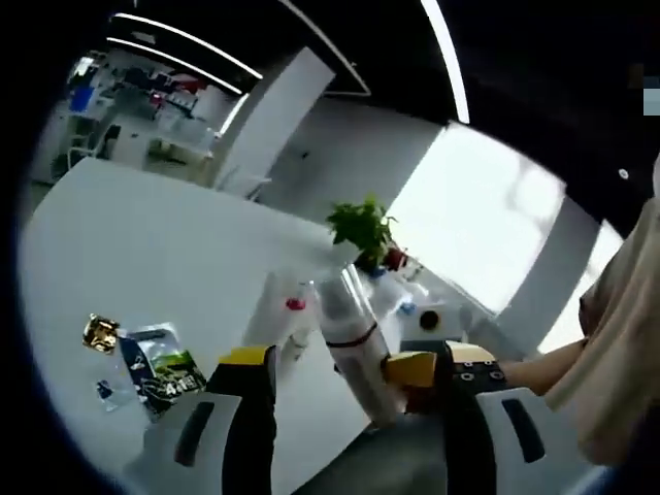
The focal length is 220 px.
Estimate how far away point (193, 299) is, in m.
0.346
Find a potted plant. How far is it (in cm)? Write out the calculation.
Position in the image: (358, 224)
Edges: (337, 203), (386, 253)
Size in pixels = sqrt((386 - 337)**2 + (253 - 203)**2) = 70 px
Physical size ~ 37.1 cm
Depth = focal length * physical size / size in pixels = 220 * 37.1 / 70 = 116.6 cm
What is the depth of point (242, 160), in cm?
236.4
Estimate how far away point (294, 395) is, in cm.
30.6
